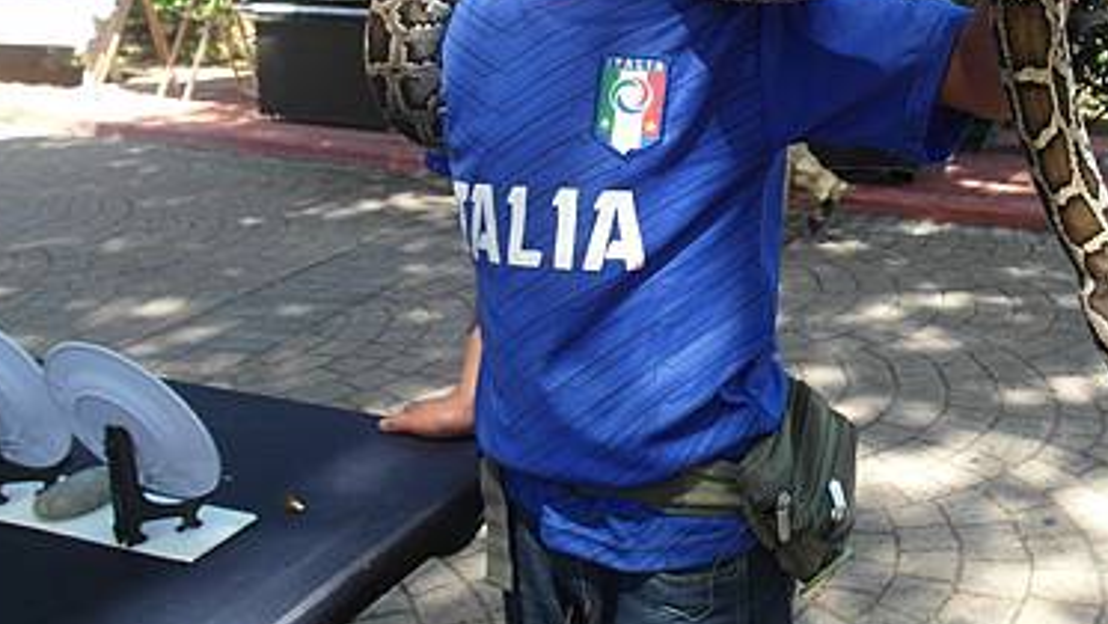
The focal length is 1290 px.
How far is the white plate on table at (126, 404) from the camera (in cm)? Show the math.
Edge pixels: (44, 357), (221, 483)
Physical size ≈ 33.5 cm
Size in pixels = √((221 - 44)² + (483 - 357)²) = 217 px
Distance from the camera = focal length × physical size / size in pixels = 1290 × 33.5 / 217 = 199.1 cm
